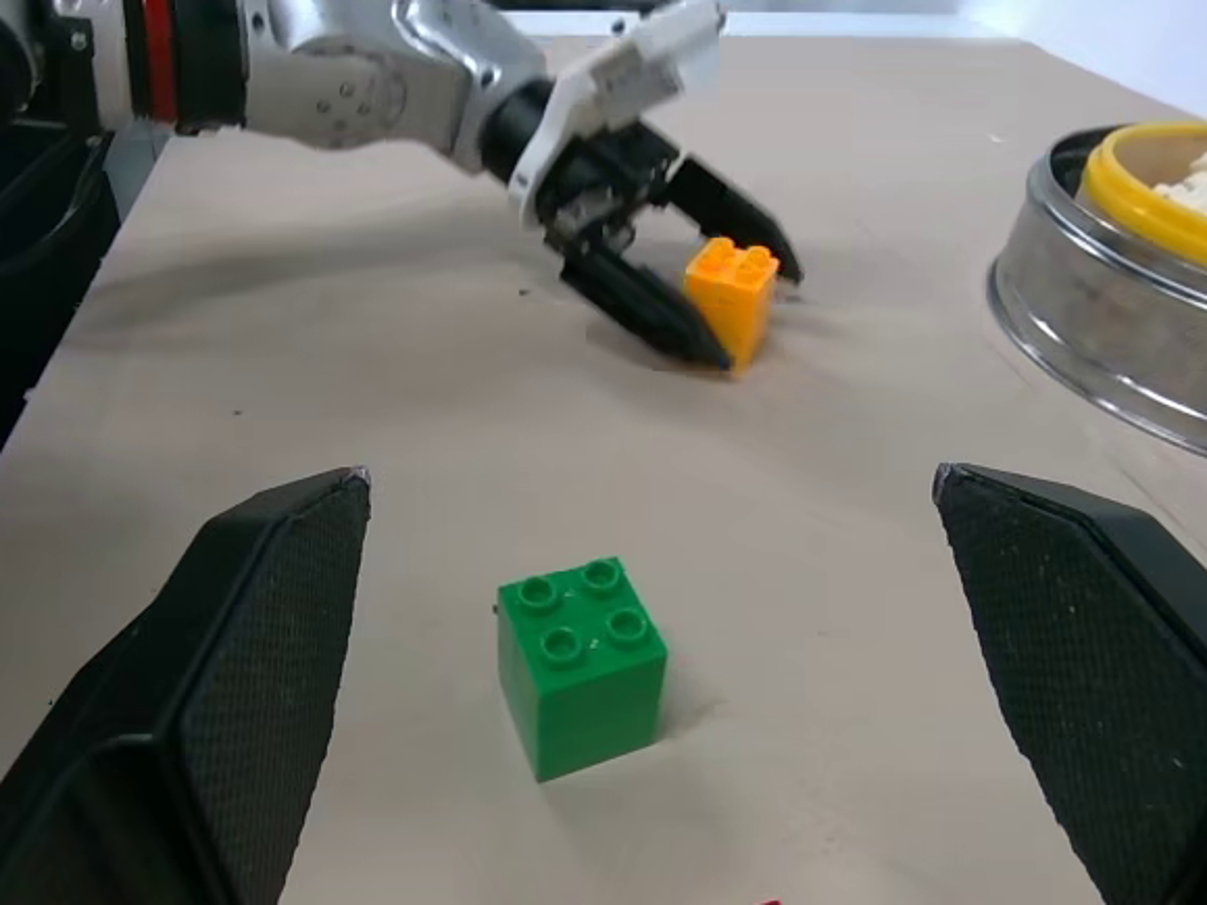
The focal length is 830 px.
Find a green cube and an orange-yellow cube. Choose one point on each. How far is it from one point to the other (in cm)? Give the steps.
Green cube: pixel (582, 653), depth ≈ 17.7 cm
Orange-yellow cube: pixel (726, 280), depth ≈ 31.6 cm
Gap across the image ≈ 11.6 cm
Depth gap = 31.6 - 17.7 = 13.9 cm
Straight-line distance = sqrt(gap across the image^2 + depth gap^2) = sqrt(11.6^2 + 13.9^2) = 18.1 cm
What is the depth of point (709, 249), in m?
0.327
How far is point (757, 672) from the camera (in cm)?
21.7
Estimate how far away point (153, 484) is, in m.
0.263
